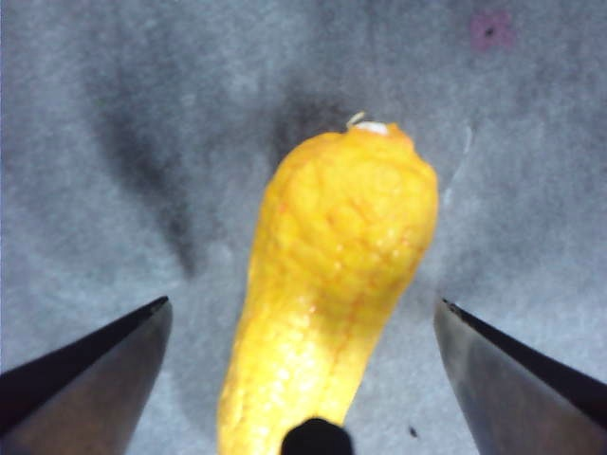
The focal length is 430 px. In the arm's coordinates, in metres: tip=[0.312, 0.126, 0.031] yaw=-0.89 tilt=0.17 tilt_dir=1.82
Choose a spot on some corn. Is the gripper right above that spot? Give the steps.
Corn: at (332, 285)
Where the gripper would land: (314, 328)
Offset right in the image ≈ 0.007 m
Offset up in the image ≈ 0.023 m
Image right, in the arm's axes = (cos(yaw), sin(yaw)) = (cos(-0.89), sin(-0.89)) = (0.629, -0.777)
Image up, in the arm's axes = (-sin(yaw), cos(yaw)) = (0.777, 0.629)
Move = offset right × image right + offset up × image up = 0.007 × (0.629, -0.777) + 0.023 × (0.777, 0.629) = (0.022, 0.009) m
New position = tip + move = (0.312, 0.126) + (0.022, 0.009) = (0.334, 0.135) m
Length of the move = √(0.022² + 0.009²) = 0.024 m
Lined up (within 0.02 m)? 0.024 ≥ 0.02, so no
